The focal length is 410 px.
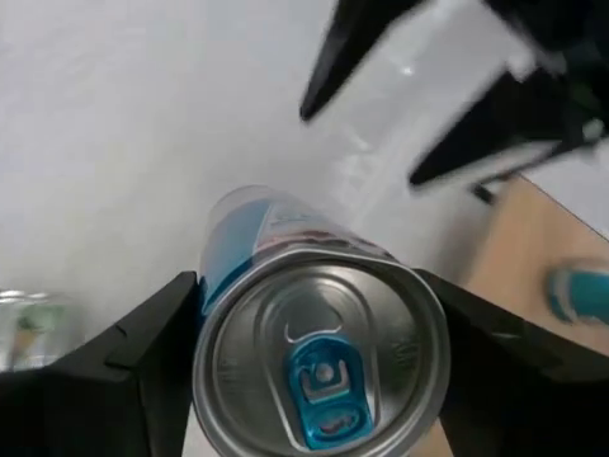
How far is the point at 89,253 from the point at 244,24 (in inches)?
9.00

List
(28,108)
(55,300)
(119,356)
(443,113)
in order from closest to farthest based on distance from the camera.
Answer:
1. (119,356)
2. (55,300)
3. (28,108)
4. (443,113)

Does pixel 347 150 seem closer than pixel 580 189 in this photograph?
Yes

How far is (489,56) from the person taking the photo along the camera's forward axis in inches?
17.45

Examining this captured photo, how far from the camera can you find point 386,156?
0.37 m

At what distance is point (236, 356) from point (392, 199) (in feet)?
1.00

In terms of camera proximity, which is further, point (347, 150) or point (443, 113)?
point (443, 113)

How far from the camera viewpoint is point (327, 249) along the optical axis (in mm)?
81

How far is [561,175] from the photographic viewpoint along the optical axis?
44.2 centimetres

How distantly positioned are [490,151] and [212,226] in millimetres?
181

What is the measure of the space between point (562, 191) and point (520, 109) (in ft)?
0.91

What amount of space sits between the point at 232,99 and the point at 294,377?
0.955ft

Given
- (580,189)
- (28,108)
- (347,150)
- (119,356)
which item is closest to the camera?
(119,356)

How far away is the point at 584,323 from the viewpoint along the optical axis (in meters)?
0.32

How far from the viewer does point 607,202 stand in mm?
458

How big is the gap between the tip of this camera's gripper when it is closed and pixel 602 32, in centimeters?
14.8

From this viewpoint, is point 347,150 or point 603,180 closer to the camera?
point 347,150

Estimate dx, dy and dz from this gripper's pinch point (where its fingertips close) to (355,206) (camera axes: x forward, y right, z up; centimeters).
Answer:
(24.1, 4.2, 3.7)

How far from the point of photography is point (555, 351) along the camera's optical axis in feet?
0.22

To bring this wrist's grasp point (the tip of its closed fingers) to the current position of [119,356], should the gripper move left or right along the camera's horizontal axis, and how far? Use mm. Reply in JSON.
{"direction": "left", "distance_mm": 29}

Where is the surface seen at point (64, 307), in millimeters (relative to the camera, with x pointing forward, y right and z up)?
(219, -136, -45)

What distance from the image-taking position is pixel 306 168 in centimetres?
34.2

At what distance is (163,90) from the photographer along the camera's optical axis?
311 mm

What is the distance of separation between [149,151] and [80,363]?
26.5 centimetres

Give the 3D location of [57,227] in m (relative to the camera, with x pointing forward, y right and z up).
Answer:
(0.265, -0.168, 0.000)

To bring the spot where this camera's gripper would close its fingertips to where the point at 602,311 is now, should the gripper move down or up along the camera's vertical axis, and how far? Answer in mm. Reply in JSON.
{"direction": "down", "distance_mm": 38}

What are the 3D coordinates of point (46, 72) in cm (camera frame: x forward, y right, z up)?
(28.1, -18.8, 11.3)
